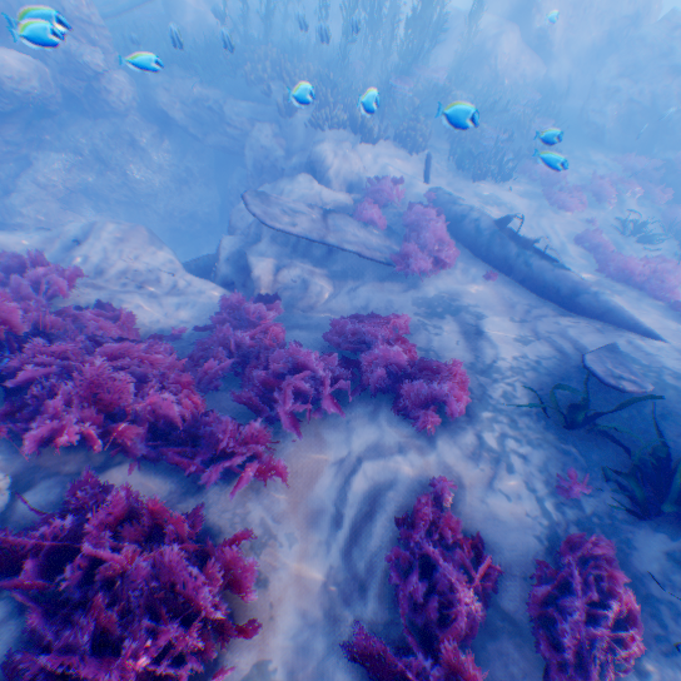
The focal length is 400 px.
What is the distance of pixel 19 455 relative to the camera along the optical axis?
4.21m

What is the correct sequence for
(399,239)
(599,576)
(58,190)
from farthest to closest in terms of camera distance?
1. (58,190)
2. (399,239)
3. (599,576)

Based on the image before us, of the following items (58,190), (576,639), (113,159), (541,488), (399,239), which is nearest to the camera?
(576,639)

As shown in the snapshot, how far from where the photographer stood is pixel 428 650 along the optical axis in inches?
136

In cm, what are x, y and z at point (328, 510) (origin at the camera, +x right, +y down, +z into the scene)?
(-13, 194, 449)

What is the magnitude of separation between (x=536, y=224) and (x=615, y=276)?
11.3 feet

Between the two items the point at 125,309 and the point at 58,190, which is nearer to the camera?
the point at 125,309

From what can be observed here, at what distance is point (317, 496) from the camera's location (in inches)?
182

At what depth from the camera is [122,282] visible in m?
9.04

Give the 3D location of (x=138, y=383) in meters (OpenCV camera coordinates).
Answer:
(-2.58, 0.56, 5.19)

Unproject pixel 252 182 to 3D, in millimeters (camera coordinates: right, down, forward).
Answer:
(-3081, -5552, 14444)

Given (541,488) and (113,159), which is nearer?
(541,488)

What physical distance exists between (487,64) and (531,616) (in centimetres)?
2252

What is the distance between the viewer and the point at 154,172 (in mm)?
15410

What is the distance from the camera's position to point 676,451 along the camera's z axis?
5.18 metres

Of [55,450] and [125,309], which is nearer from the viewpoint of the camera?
[55,450]

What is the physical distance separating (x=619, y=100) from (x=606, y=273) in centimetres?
1195

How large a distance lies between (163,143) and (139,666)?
1671 cm

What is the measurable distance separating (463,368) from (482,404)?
2.01ft

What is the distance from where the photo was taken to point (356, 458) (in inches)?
198

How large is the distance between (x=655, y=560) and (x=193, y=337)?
7673 millimetres

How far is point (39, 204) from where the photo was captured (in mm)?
13255

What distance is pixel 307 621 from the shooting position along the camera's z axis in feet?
11.8
